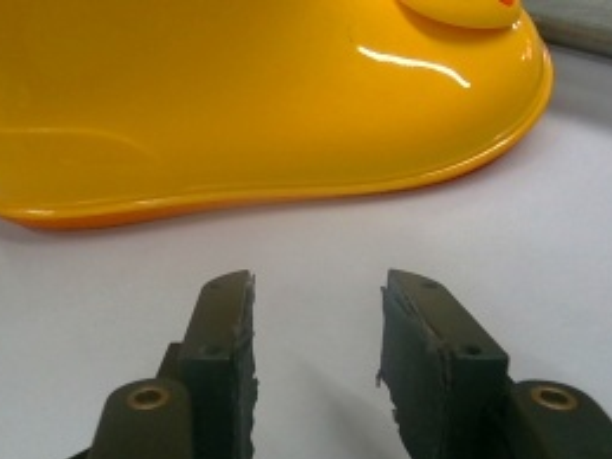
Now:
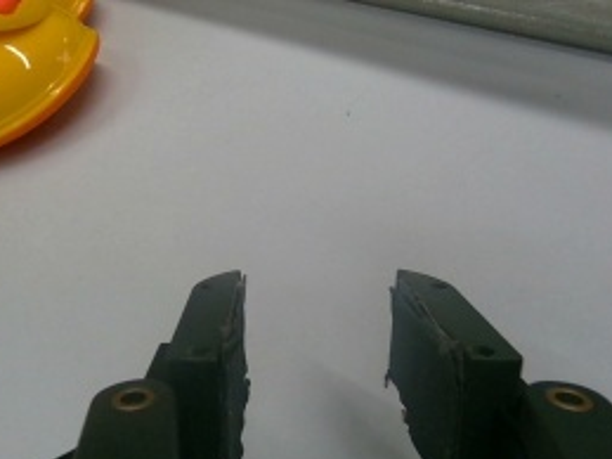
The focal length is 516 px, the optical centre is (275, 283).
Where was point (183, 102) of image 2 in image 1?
hidden
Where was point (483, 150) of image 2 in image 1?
[537, 166]
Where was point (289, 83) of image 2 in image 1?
hidden
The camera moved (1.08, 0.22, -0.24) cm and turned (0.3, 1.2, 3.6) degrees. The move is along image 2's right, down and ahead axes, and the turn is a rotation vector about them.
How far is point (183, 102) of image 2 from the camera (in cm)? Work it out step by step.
In image 1: hidden, so can't triangulate
Depth by eye ~ 22.5 cm
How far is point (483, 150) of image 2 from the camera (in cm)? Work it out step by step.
In image 1: (537, 166)
Lens distortion: small
With the camera's turn undone = (537, 166) rotated by (-0.3, -1.2, -3.6) degrees = (516, 154)
Shift in x = 516 - 483 = 33 px
Pixels from centre = 516 - 275 = 241 px
Depth = (focal length * move right - pixels from centre * move ahead) / shift = (516 * 1.08 - 241 * (-0.24)) / 33 = (557.28 - (-57.84)) / 33 = 615.12 / 33 = 18.6 cm
